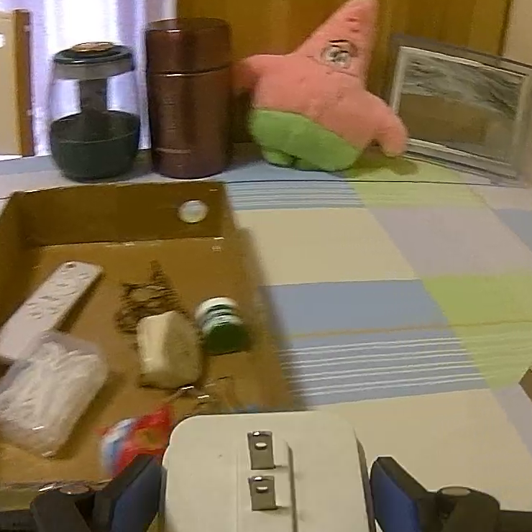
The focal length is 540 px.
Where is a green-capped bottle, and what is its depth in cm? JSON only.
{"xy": [221, 326], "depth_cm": 39.4}
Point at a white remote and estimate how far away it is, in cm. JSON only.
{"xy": [45, 311], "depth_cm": 40.4}
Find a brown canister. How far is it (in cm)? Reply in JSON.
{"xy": [187, 99], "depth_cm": 58.8}
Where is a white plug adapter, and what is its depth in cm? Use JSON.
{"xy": [268, 512], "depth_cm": 12.7}
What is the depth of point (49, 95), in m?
0.569
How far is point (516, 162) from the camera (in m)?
0.677
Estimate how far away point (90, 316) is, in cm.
43.0
